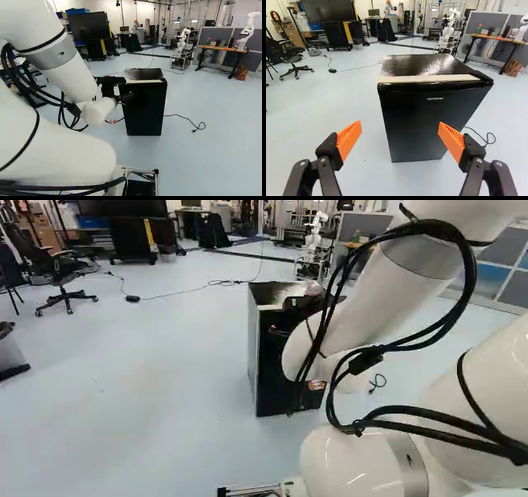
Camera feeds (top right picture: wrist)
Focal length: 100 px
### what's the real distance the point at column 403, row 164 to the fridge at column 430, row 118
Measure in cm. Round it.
60 centimeters.

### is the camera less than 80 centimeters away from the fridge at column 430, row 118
Yes.

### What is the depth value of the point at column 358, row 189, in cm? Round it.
72 centimeters.

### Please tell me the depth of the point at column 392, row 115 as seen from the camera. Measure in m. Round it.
0.47 meters.

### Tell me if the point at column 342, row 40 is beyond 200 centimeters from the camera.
Yes.

